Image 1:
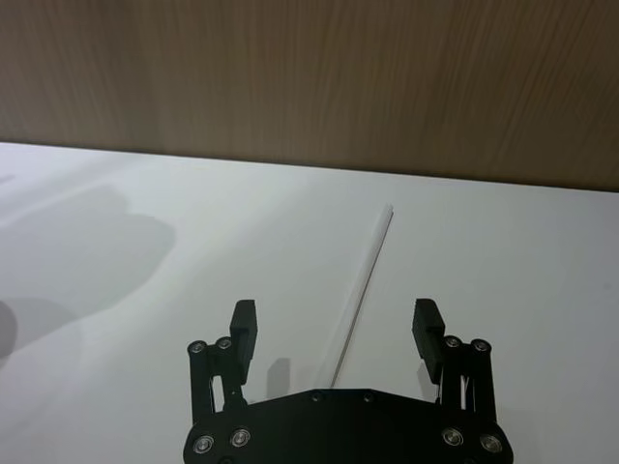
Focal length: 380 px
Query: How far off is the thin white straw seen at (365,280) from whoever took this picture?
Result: roughly 27.2 centimetres
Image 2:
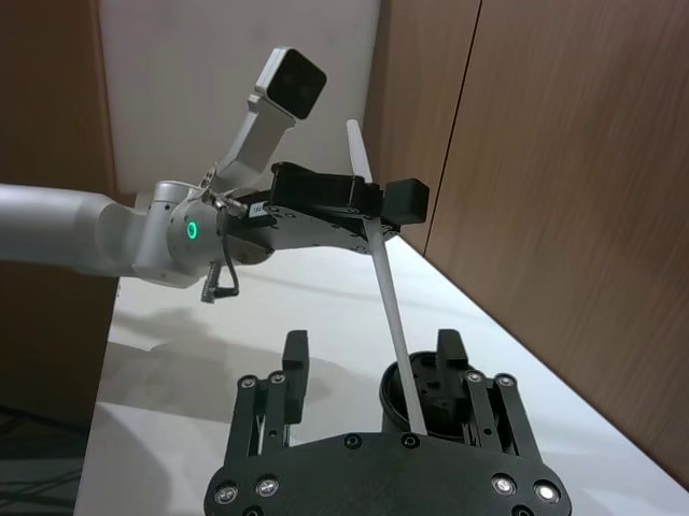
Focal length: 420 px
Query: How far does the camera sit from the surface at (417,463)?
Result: roughly 11.4 centimetres
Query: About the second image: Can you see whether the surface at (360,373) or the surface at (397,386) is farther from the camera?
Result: the surface at (360,373)
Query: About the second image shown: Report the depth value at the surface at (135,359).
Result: roughly 45.3 centimetres
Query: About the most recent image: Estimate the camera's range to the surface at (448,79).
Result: roughly 69.5 centimetres
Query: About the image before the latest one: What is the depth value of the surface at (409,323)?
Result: roughly 24.4 centimetres
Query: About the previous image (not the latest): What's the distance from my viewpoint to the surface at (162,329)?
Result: roughly 23.1 centimetres
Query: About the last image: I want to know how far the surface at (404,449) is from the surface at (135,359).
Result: roughly 41.8 centimetres
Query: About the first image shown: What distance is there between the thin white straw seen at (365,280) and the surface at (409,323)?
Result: roughly 4.4 centimetres
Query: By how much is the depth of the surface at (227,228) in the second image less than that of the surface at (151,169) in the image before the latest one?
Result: 7.5 centimetres
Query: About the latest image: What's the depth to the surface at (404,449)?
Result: roughly 11.8 centimetres
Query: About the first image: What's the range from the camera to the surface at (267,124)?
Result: roughly 35.4 centimetres
